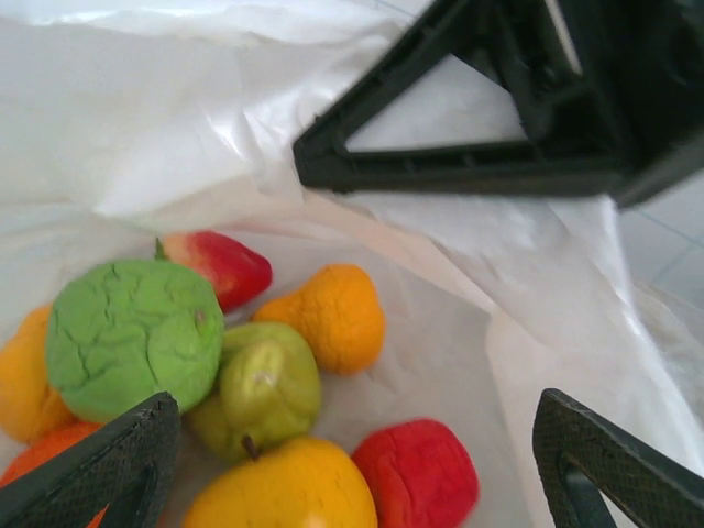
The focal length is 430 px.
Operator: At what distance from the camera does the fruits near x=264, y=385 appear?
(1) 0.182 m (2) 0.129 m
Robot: 1
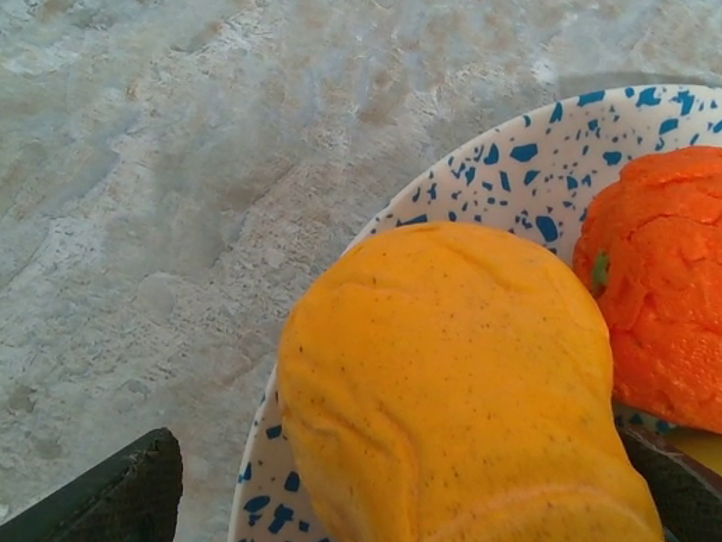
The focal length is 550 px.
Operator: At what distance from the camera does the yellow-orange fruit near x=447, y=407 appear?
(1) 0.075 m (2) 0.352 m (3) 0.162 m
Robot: 1
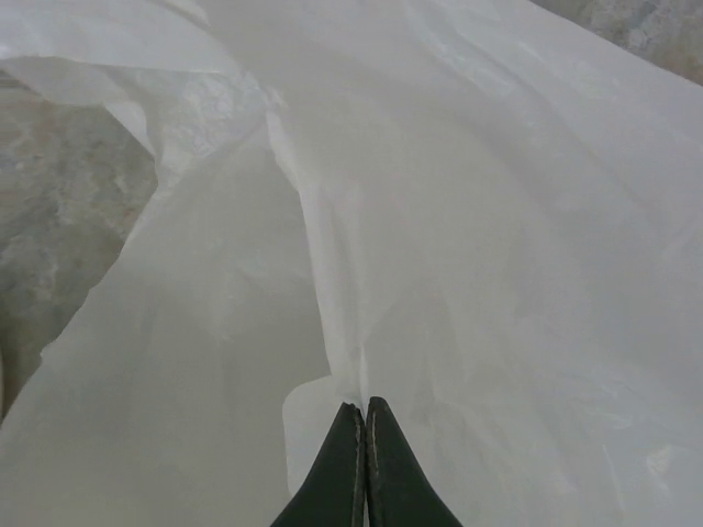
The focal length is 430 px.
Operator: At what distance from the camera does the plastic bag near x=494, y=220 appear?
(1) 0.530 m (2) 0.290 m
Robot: 2
